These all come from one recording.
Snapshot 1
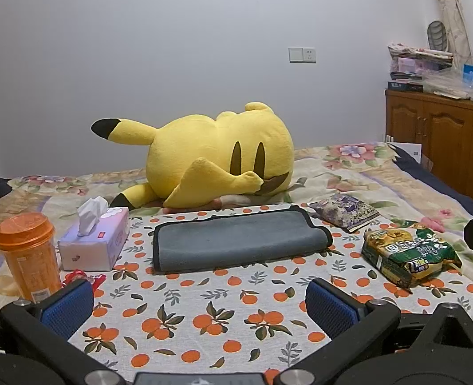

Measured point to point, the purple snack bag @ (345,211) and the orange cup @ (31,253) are 562 mm apart.
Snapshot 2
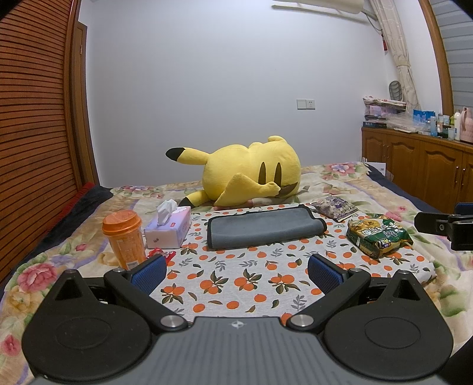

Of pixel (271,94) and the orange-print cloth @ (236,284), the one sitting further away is pixel (271,94).
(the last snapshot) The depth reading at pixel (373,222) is 479 mm.
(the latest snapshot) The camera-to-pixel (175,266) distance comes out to 452 mm.
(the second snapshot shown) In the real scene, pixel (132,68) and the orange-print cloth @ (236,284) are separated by 1957 mm, point to point.
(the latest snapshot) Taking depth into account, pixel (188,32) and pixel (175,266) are 1904 mm apart.
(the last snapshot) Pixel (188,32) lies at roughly 1429 mm from the camera.
